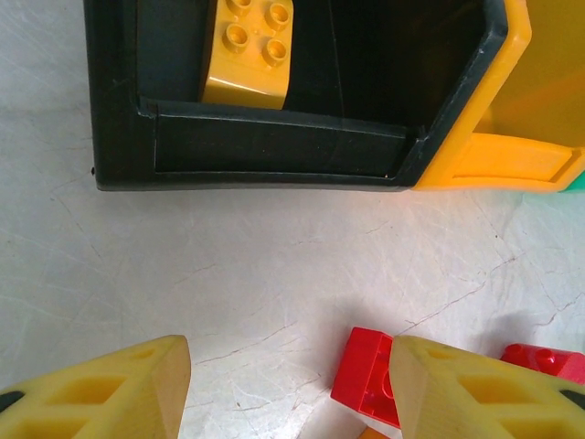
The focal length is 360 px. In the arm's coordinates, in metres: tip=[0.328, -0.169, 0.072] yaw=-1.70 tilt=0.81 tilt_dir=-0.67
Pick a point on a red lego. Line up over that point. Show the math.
Red lego: at (362, 388)
Where the gripper would land: (224, 337)
Offset right in the picture ≈ 0.049 m
Offset up in the picture ≈ -0.020 m
Picture right, in the arm's axes = (cos(yaw), sin(yaw)) = (cos(-1.70), sin(-1.70)) = (-0.129, -0.992)
Picture up, in the arm's axes = (-sin(yaw), cos(yaw)) = (0.992, -0.129)
Move = offset right × picture right + offset up × picture up = 0.049 × (-0.129, -0.992) + (-0.020) × (0.992, -0.129) = (-0.026, -0.046) m
New position = tip + move = (0.328, -0.169) + (-0.026, -0.046) = (0.302, -0.215) m
Distance to move = √((-0.026)² + (-0.046)²) = 0.053 m
Already lined up (within 0.02 m)? 0.053 ≥ 0.02, so no
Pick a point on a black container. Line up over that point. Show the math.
Black container: at (387, 72)
Where the gripper would land: (224, 337)
Offset right in the picture ≈ 0.056 m
Offset up in the picture ≈ 0.110 m
Picture right, in the arm's axes = (cos(yaw), sin(yaw)) = (cos(-1.70), sin(-1.70)) = (-0.129, -0.992)
Picture up, in the arm's axes = (-sin(yaw), cos(yaw)) = (0.992, -0.129)
Move = offset right × picture right + offset up × picture up = 0.056 × (-0.129, -0.992) + 0.110 × (0.992, -0.129) = (0.102, -0.070) m
New position = tip + move = (0.328, -0.169) + (0.102, -0.070) = (0.430, -0.239) m
Distance to move = √(0.102² + (-0.070)²) = 0.124 m
Already lined up (within 0.02 m)? 0.124 ≥ 0.02, so no
